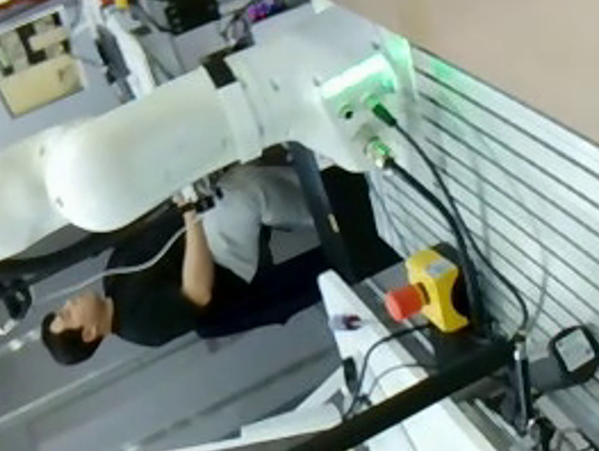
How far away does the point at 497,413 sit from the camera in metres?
0.929

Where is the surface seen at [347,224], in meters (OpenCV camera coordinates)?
(0.147, -0.004, 2.548)

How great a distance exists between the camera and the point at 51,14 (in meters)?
3.017

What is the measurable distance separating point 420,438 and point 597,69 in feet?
2.718

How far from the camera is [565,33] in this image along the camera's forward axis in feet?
1.192

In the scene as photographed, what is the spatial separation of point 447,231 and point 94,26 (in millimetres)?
2278

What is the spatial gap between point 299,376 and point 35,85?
5.745 feet

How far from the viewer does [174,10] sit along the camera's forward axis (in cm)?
244.6

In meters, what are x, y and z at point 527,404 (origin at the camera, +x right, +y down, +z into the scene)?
(0.237, 0.185, 0.827)

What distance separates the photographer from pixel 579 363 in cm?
75.6

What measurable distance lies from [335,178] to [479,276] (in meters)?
1.564

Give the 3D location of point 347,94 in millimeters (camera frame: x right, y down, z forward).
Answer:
(51, -142, 888)

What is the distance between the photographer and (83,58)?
333.0cm

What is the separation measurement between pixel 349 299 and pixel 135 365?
10.455 feet

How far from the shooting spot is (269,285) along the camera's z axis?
3338mm

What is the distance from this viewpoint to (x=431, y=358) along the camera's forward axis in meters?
1.001

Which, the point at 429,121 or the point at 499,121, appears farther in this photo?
the point at 429,121

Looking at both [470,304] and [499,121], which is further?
[470,304]

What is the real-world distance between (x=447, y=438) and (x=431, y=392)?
36.3cm

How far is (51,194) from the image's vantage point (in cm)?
82.7
